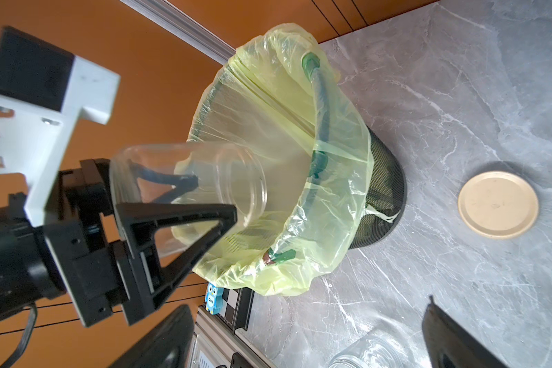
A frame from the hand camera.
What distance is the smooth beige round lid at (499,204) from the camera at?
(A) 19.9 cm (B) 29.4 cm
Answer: B
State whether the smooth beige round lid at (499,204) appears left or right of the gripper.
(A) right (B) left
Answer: A
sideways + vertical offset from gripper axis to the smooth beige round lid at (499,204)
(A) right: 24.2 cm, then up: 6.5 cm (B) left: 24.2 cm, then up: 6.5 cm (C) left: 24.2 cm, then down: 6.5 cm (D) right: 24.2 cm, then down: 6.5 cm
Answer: D
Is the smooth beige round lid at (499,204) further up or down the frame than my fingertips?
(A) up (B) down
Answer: A
